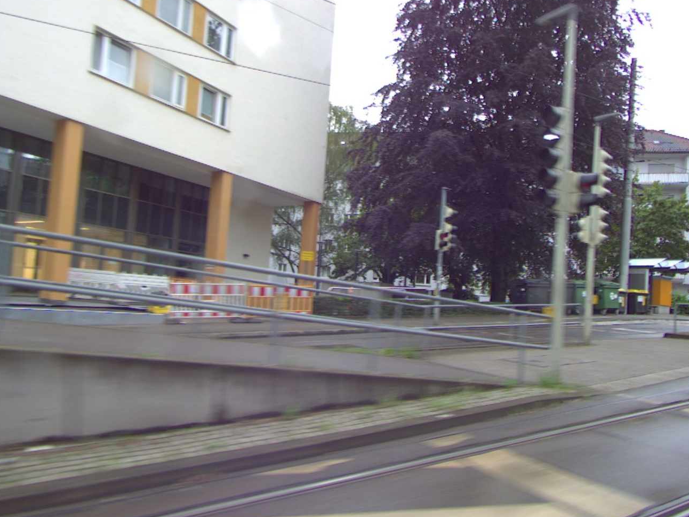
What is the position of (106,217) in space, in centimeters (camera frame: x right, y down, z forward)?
(-914, -150, 1959)

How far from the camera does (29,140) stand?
1604 centimetres

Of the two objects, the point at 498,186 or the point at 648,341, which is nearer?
the point at 648,341

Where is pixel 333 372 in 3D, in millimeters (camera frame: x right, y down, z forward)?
(-165, 1493, 7183)

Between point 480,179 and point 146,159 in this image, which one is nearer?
point 146,159

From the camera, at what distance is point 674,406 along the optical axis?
691 cm

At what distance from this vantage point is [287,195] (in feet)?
80.0

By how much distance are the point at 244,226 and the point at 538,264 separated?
14.1 meters

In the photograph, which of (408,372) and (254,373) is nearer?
(254,373)

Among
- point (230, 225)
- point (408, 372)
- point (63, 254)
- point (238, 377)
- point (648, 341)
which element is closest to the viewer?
point (238, 377)

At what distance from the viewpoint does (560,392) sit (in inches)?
292

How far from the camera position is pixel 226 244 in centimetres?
2528

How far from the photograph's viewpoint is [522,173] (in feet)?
74.8

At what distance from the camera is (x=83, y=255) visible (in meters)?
22.8

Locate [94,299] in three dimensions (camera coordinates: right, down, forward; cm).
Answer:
(-1060, 164, 2149)

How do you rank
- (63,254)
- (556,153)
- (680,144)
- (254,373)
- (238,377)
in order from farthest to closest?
(680,144)
(63,254)
(556,153)
(254,373)
(238,377)

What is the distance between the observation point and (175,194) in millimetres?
22487

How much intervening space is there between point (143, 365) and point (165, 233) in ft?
56.0

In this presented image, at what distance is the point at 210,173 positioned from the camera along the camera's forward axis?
2044cm

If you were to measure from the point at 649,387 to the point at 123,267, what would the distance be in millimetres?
18019

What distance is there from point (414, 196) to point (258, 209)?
812 cm

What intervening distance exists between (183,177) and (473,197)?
12.1m

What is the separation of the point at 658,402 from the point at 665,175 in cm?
5020
